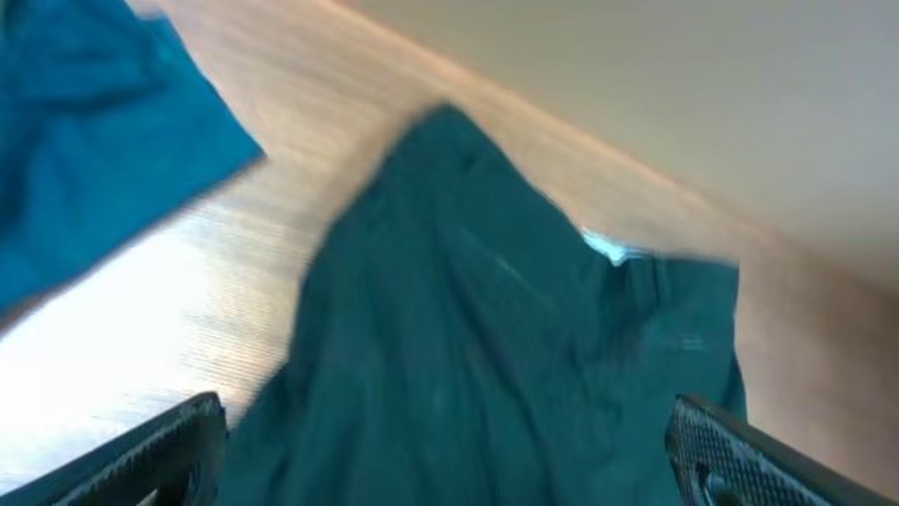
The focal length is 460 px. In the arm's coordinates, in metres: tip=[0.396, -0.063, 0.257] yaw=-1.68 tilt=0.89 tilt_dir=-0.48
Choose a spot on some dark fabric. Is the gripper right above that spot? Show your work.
Dark fabric: pixel (497, 356)
Where the gripper would land: (299, 418)
Error right in the picture ≈ 0.159 m
Error up in the picture ≈ 0.053 m
Picture right, in the arm's axes = (cos(yaw), sin(yaw)) = (cos(-1.68), sin(-1.68)) = (-0.109, -0.994)
Picture up, in the arm's axes = (-sin(yaw), cos(yaw)) = (0.994, -0.109)
Move = error right × picture right + error up × picture up = 0.159 × (-0.109, -0.994) + 0.053 × (0.994, -0.109) = (0.035, -0.164) m
New position = tip + move = (0.396, -0.063) + (0.035, -0.164) = (0.431, -0.227) m
Distance to move = √(0.035² + (-0.164)²) = 0.168 m
Lined up (within 0.02 m)? 0.168 ≥ 0.02, so no
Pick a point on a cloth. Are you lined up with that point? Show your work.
Cloth: pixel (122, 135)
Where the gripper would land: (299, 418)
Error right in the picture ≈ -0.143 m
Error up in the picture ≈ 0.188 m
Picture right, in the arm's axes = (cos(yaw), sin(yaw)) = (cos(-1.68), sin(-1.68)) = (-0.109, -0.994)
Picture up, in the arm's axes = (-sin(yaw), cos(yaw)) = (0.994, -0.109)
Move = error right × picture right + error up × picture up = -0.143 × (-0.109, -0.994) + 0.188 × (0.994, -0.109) = (0.202, 0.122) m
New position = tip + move = (0.396, -0.063) + (0.202, 0.122) = (0.598, 0.059) m
Distance to move = √(0.202² + 0.122²) = 0.236 m
Lined up (within 0.02 m)? 0.236 ≥ 0.02, so no
